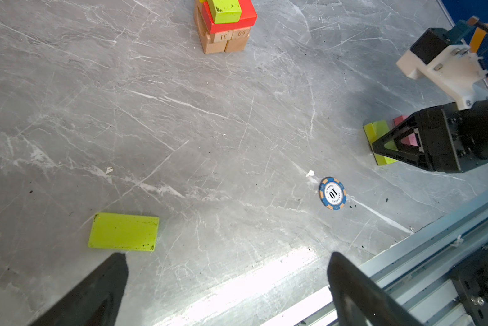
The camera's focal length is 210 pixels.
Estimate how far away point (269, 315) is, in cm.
22.9
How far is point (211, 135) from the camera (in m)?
0.265
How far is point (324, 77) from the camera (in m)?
0.333
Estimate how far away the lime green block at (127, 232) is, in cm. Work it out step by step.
Physical span ≈ 6.0 cm
Edges: (91, 229), (156, 235)
Span in pixels = √((156 - 91)² + (235 - 229)²) = 65 px
Distance = focal length × physical span / span in pixels = 210 × 6.0 / 65 = 19.4 cm
